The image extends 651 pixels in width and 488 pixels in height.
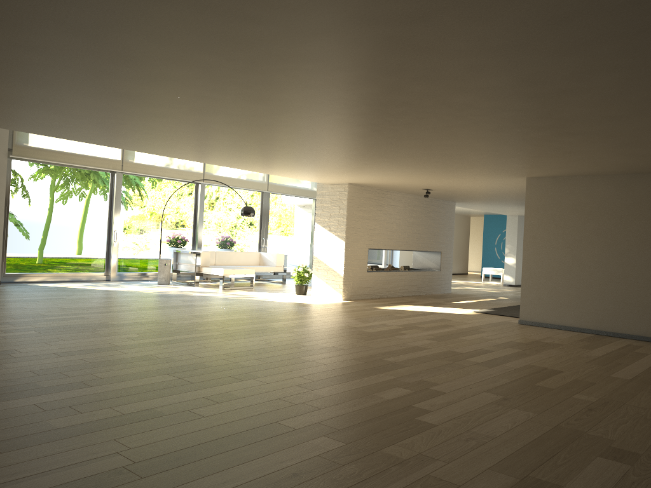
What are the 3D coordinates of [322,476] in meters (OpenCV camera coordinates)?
(-0.01, 0.98, 2.29)

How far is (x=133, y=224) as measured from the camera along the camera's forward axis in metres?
11.0

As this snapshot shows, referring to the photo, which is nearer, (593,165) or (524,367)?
(524,367)

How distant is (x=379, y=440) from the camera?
276cm

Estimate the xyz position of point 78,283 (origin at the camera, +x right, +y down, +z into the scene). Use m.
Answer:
(-4.39, 0.82, 10.03)

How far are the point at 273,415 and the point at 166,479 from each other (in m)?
0.92

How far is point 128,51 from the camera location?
3.12 m

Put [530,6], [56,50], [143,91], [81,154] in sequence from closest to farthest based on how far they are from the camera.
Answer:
[530,6] → [56,50] → [143,91] → [81,154]

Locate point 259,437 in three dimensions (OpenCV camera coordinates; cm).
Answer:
(-32, 96, 271)

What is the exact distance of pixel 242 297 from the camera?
29.5ft

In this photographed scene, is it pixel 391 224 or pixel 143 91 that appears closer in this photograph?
pixel 143 91

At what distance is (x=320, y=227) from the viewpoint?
9686 millimetres

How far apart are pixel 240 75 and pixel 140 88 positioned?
0.89 meters

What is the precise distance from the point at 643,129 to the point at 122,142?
511 centimetres

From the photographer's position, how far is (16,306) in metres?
6.69

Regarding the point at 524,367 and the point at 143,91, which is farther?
the point at 524,367

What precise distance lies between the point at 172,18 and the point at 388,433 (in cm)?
227

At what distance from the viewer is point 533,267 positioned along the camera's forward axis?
24.3 ft

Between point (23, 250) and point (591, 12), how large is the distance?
9.60 m

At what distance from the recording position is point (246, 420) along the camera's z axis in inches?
116

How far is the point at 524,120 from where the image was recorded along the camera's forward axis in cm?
427

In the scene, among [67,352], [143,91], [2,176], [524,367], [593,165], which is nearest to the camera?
[143,91]

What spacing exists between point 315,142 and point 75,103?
7.38 feet
